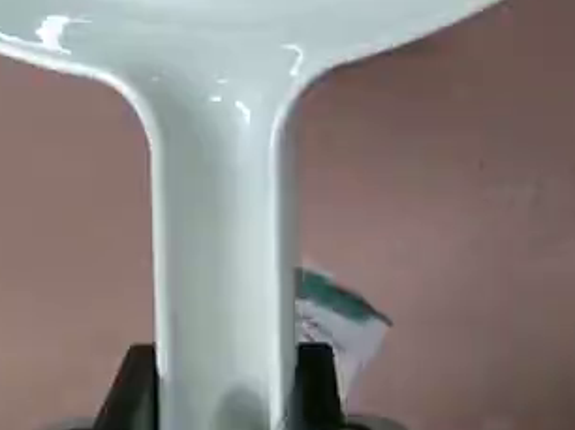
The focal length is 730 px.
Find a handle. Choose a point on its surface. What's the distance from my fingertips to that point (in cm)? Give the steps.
Where the fingertips would meet: at (235, 374), depth ≈ 15.6 cm
Handle: at (217, 126), depth ≈ 15.2 cm
Ahead = object depth − fingertip depth = 15.2 − 15.6 = -0.4 cm
Right of the fingertips ≈ -0.4 cm
Down from the fingertips ≈ -5.3 cm
Distance = √(ahead² + right² + down²) = √((-0.4)² + (-0.4)² + (-5.3)²) = 5.3 cm
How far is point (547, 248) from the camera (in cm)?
29.9
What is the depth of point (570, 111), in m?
0.288
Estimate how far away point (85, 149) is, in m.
0.333
